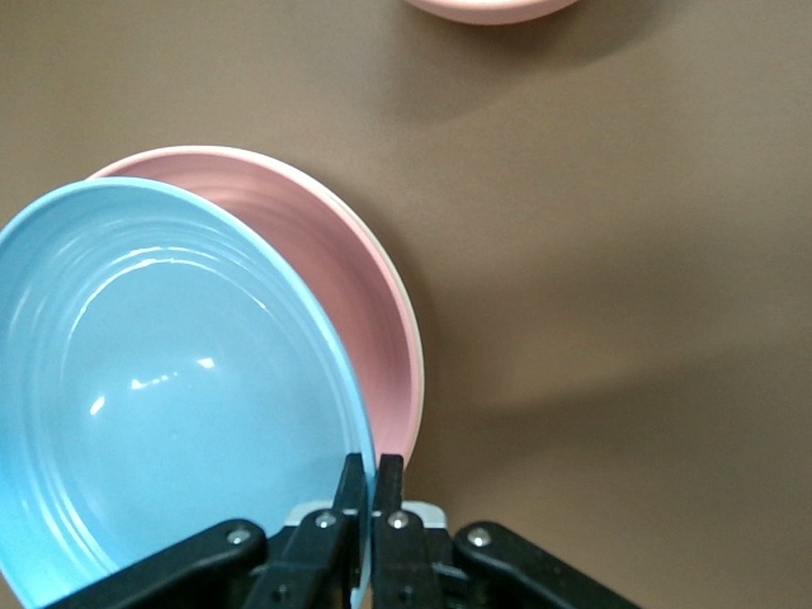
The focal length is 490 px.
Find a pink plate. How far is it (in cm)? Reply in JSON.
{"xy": [311, 227], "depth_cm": 21.8}
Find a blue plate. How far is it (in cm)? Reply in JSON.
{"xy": [182, 396], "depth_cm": 18.6}
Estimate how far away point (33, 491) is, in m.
0.194
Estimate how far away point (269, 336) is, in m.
0.173
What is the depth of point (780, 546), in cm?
20.9
